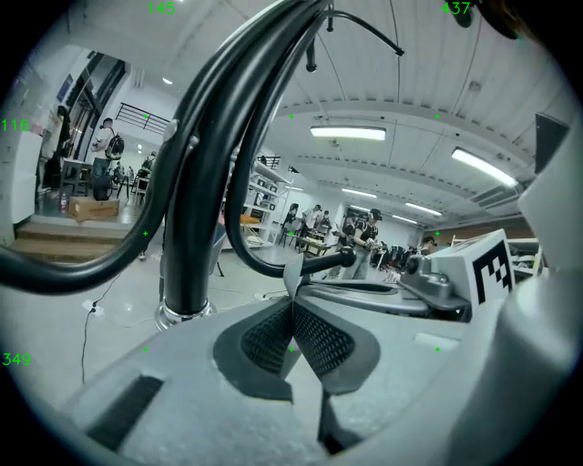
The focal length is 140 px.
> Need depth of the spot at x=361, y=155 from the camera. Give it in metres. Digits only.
2.85
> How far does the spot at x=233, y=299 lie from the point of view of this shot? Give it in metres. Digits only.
1.53
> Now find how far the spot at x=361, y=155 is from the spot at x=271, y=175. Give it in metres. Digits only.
2.23
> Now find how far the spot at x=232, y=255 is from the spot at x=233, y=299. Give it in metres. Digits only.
1.22
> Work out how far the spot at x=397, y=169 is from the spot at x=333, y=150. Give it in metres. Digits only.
1.67
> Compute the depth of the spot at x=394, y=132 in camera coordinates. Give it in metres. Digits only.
1.69
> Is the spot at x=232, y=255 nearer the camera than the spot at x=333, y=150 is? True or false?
True
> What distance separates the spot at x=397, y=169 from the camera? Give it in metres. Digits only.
2.74
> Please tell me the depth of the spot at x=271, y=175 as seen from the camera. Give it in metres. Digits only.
3.18
